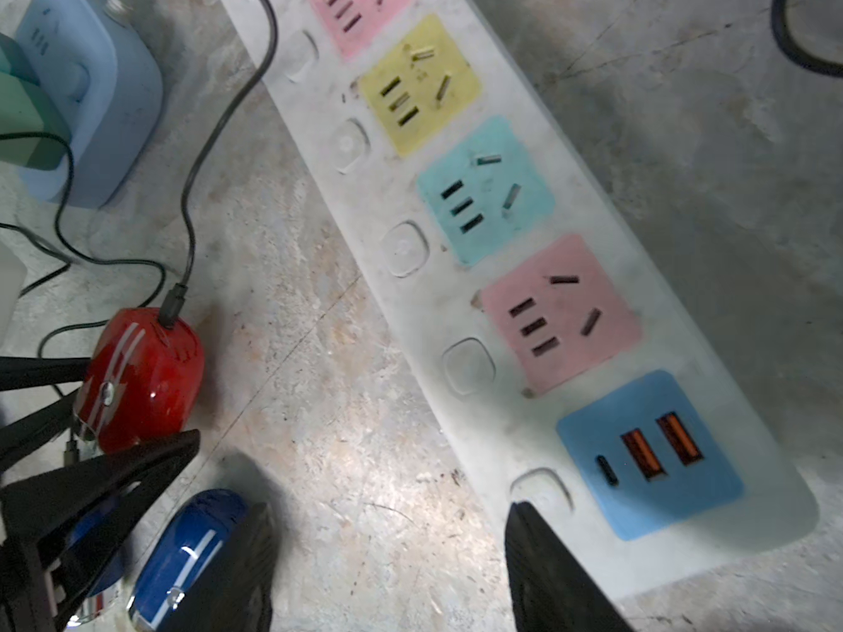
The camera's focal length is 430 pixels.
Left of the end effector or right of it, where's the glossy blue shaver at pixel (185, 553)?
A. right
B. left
B
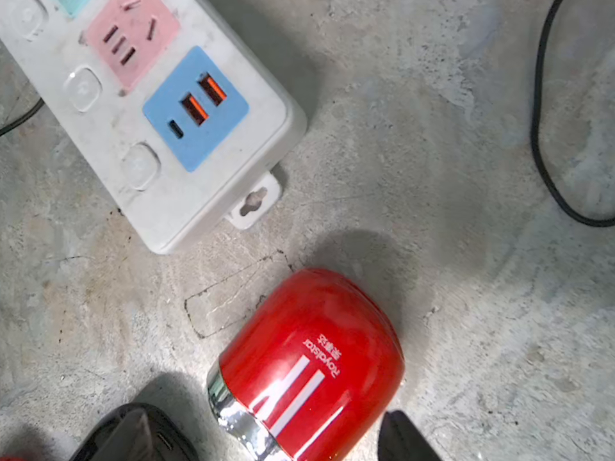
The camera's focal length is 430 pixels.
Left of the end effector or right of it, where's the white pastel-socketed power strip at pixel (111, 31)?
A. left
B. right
A
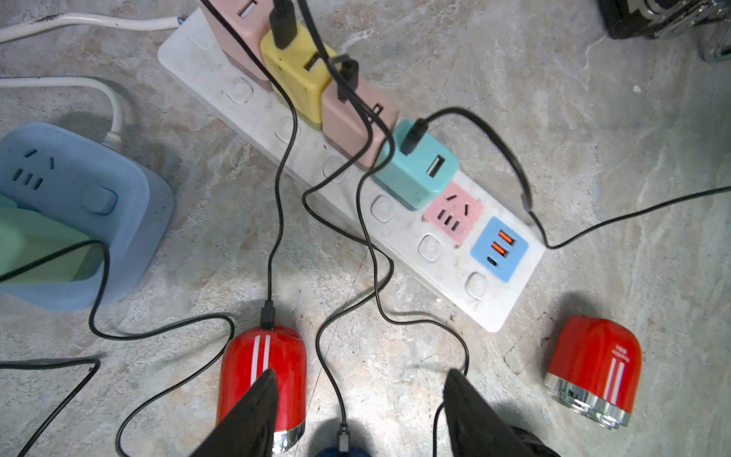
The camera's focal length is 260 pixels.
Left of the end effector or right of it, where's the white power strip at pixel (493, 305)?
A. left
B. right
B
